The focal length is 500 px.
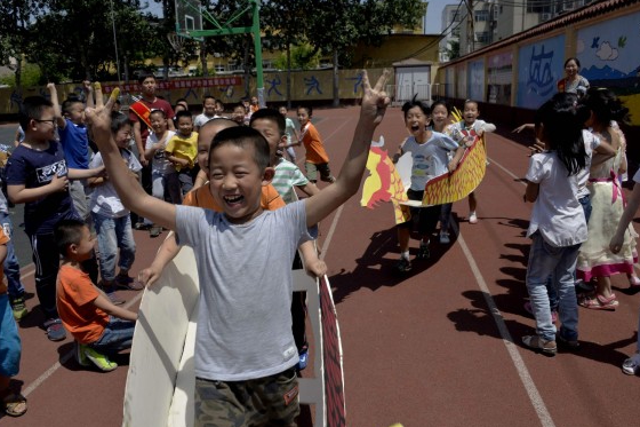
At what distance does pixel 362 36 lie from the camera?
31905 mm

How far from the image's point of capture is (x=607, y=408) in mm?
3038

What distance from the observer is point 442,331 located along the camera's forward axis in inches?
160

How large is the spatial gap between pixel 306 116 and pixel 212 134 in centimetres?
549

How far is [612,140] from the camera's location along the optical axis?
396cm

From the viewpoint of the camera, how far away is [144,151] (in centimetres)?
710

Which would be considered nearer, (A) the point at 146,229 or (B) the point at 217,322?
(B) the point at 217,322

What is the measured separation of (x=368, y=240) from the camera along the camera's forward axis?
21.3 feet

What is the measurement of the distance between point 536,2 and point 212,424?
4463 centimetres

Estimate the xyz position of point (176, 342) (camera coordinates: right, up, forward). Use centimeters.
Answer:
(-89, -80, 311)

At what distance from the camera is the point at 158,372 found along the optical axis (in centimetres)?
258

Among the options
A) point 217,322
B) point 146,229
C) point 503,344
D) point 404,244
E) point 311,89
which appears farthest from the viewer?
point 311,89

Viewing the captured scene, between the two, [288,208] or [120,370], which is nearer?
[288,208]

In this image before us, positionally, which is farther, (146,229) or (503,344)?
(146,229)

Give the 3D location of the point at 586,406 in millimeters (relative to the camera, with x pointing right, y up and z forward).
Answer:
(1607, -1164, 3060)

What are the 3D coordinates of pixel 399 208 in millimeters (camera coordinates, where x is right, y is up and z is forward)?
(783, 45, 4984)

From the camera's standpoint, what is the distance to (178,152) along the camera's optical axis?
21.2 ft

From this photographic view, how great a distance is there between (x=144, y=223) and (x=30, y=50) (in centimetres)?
3110

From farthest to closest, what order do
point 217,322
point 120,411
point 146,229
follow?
point 146,229 > point 120,411 > point 217,322

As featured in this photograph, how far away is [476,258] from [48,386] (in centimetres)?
431

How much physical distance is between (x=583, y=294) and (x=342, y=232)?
3.18m

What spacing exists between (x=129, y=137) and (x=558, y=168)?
12.9ft

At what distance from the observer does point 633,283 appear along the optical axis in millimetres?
4529
